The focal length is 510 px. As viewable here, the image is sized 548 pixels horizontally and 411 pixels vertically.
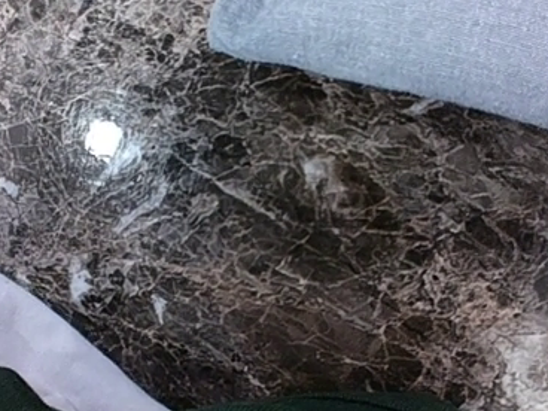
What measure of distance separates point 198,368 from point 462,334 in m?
0.083

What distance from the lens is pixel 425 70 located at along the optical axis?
9.8 centimetres

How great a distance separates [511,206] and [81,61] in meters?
0.149

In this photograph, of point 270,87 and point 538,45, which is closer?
point 538,45

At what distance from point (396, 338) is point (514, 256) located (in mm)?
43

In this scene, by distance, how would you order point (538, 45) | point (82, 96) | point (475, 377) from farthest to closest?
point (82, 96) → point (475, 377) → point (538, 45)

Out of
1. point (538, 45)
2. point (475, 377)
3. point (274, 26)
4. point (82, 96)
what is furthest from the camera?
point (82, 96)

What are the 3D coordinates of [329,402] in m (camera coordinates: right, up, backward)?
(0.015, -0.054, -0.132)

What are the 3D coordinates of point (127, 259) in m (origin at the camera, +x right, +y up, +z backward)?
(-0.048, -0.018, -0.161)

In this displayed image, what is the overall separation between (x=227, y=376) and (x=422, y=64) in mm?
111

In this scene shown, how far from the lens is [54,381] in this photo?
16.4cm

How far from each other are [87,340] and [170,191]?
0.199 feet

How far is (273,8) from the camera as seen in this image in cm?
10.6

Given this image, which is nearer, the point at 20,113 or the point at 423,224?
the point at 423,224

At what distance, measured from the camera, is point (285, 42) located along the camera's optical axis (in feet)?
0.355

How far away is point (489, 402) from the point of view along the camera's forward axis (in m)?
0.141

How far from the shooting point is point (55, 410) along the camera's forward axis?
160mm

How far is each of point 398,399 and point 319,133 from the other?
0.082 metres

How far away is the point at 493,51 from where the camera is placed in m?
0.090

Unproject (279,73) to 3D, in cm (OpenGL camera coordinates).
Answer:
(0.1, 4.0, -15.2)

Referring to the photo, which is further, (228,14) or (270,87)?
(270,87)

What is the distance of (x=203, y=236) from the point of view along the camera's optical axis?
0.514 feet

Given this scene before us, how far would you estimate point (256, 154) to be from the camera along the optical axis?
6.04 inches
